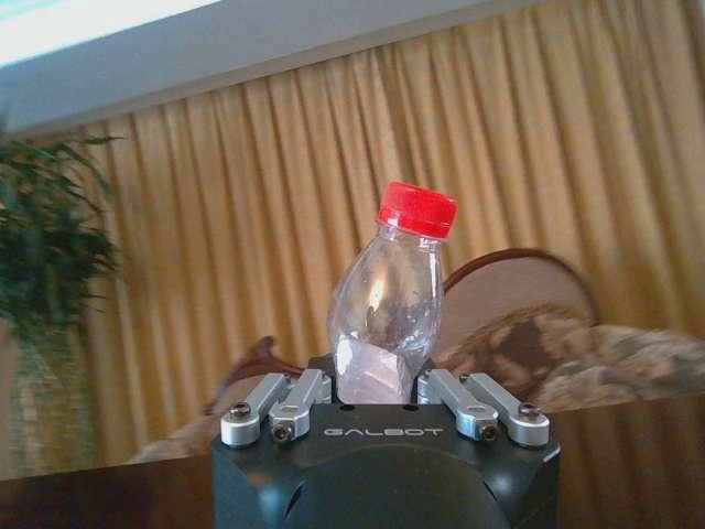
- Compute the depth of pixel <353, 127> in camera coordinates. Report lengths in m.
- 2.41 m
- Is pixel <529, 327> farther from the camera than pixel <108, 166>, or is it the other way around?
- pixel <108, 166>
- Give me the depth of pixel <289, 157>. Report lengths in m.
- 2.48 m
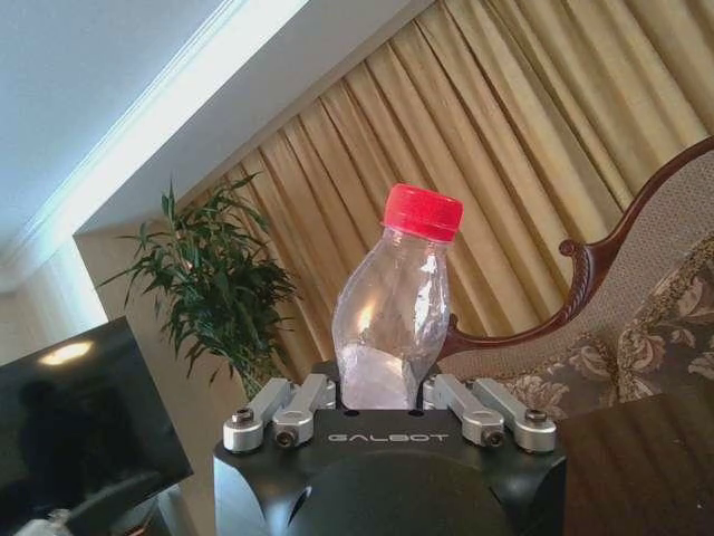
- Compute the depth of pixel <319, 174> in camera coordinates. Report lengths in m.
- 2.71 m
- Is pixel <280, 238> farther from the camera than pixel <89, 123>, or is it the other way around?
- pixel <280, 238>
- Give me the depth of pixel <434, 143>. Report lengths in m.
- 2.35 m
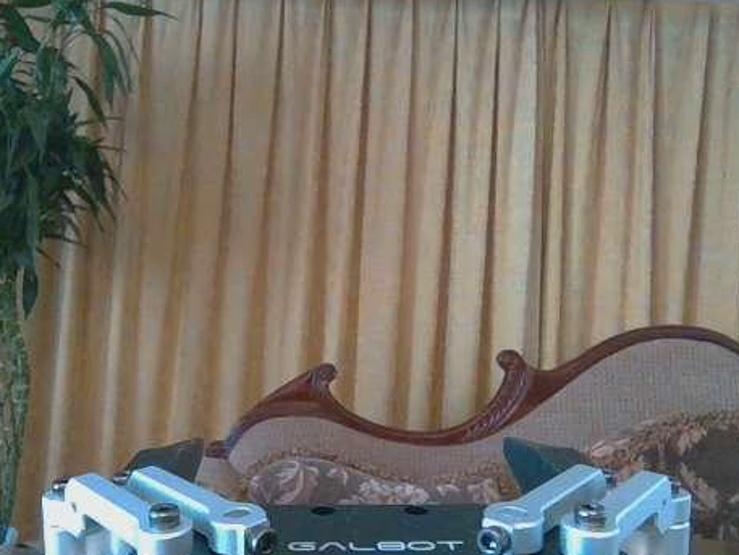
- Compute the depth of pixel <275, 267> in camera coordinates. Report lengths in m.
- 2.48 m
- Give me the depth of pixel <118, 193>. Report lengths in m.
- 2.41 m
